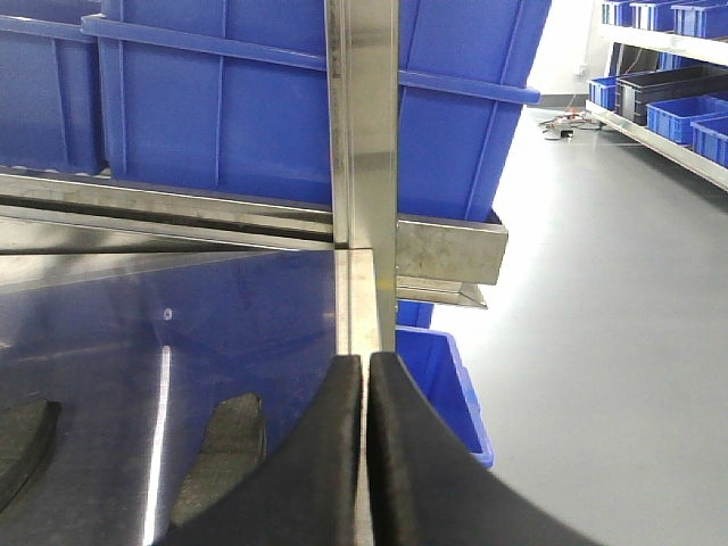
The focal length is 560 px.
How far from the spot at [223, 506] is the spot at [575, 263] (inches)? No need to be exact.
Around 104 in
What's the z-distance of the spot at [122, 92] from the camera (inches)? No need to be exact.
Around 23 in
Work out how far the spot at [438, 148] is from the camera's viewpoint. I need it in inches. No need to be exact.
Around 25 in
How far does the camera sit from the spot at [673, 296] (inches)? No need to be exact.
Around 89 in
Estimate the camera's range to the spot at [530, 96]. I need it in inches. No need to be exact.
Around 23 in
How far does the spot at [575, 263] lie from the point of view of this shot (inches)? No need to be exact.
Around 100 in
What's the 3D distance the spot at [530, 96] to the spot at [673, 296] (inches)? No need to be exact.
Around 79 in
